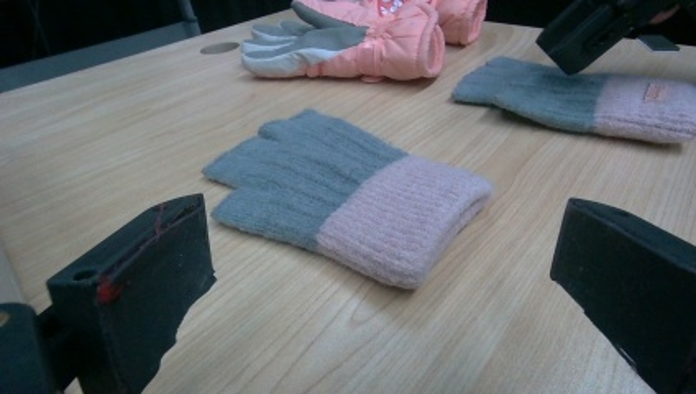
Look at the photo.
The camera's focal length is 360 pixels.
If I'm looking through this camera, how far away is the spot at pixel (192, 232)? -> 8.4 centimetres.
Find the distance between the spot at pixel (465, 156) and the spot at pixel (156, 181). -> 19.8 centimetres.
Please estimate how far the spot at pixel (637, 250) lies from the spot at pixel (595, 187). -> 15.2 centimetres.
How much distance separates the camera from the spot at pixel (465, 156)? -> 22.5 centimetres.
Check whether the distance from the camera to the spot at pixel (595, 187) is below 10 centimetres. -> No.
